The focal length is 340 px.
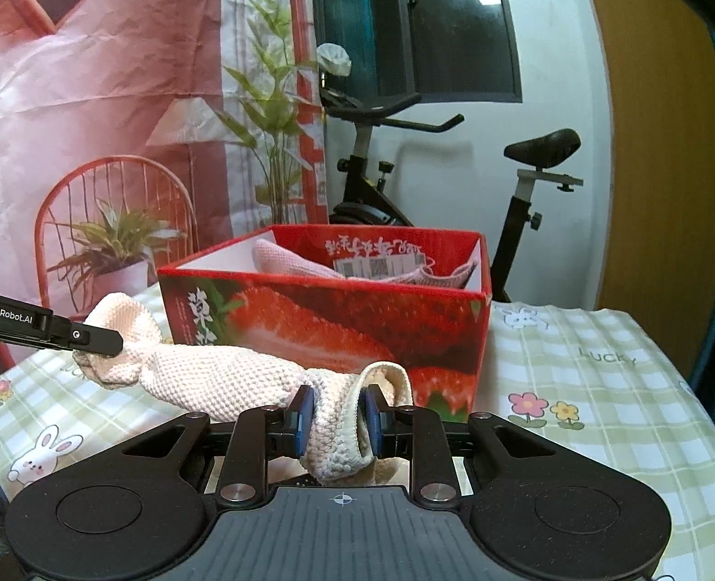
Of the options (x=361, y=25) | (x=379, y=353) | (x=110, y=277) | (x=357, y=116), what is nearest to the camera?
(x=379, y=353)

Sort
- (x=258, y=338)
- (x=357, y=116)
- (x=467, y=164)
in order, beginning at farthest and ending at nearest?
(x=467, y=164) > (x=357, y=116) > (x=258, y=338)

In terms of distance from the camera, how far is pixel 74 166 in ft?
1.583

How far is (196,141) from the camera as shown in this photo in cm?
72.1

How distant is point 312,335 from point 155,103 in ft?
2.381

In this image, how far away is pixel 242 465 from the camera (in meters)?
0.062

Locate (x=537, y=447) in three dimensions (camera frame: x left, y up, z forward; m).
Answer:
(-0.044, -0.036, 0.066)

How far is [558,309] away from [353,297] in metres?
0.435

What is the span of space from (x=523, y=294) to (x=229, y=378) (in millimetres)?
1305

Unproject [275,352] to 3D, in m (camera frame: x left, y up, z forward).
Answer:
(0.069, -0.052, 0.279)

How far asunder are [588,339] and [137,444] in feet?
1.657

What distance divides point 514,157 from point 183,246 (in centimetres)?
94.2

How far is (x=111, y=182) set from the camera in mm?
565

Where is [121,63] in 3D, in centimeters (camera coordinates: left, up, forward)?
(51.2, 52.5, 49.4)

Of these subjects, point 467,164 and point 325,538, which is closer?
point 325,538

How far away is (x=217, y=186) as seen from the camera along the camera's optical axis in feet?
2.652

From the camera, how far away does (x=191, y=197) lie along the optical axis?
75.3cm

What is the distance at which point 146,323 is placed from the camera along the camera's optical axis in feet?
0.746

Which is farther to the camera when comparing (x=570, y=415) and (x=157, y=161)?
(x=157, y=161)

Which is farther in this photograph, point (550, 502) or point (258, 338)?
point (258, 338)

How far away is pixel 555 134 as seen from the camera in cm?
72.5

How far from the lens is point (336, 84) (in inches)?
58.19

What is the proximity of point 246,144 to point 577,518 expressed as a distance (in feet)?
3.244
